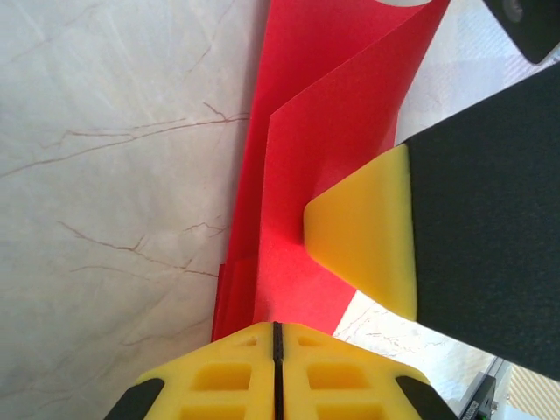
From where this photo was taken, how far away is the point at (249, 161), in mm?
95 millimetres

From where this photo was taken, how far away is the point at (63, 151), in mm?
64 millimetres

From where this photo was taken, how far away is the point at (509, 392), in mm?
603 millimetres

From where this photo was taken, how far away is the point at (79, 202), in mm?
67 millimetres

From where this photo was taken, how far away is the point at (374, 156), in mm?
125 millimetres

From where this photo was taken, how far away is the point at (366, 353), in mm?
72 millimetres

